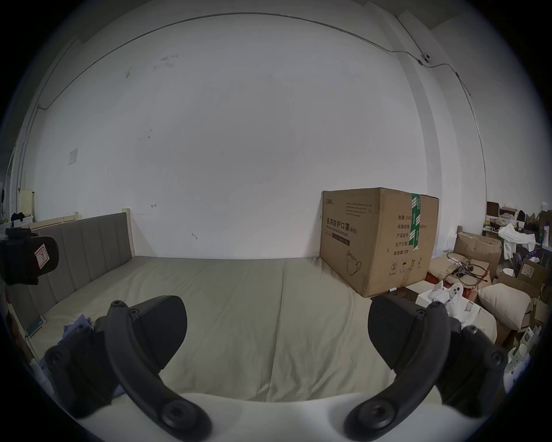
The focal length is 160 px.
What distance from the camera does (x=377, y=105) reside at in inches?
42.75

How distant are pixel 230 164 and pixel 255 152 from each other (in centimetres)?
18.8

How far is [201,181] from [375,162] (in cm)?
138.2

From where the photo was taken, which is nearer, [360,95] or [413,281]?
[413,281]

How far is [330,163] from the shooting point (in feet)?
3.708

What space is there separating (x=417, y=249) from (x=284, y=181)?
3.046 ft

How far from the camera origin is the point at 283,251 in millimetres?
1171

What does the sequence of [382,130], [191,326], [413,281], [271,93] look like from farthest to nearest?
[382,130] > [271,93] > [413,281] > [191,326]

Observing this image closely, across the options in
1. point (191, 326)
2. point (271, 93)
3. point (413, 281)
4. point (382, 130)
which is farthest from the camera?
point (382, 130)

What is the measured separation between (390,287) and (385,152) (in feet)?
3.817

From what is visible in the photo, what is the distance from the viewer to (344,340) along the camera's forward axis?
0.389 m

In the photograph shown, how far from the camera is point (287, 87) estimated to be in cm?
100.5

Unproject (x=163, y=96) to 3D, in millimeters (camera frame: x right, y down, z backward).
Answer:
(-924, -1026, -862)

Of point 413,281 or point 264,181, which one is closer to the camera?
point 413,281

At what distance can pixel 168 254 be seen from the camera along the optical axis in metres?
1.045

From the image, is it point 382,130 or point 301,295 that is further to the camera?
point 382,130

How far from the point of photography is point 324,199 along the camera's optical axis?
1.137m

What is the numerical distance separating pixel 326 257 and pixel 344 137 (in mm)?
931

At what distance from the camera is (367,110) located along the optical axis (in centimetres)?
108.8

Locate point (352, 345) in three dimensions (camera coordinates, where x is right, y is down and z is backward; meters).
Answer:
(0.232, 0.375, -0.364)

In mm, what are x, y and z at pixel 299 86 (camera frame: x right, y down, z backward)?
(189, -1077, -1012)

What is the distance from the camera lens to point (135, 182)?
0.934 metres

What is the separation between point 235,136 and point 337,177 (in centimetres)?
80.6
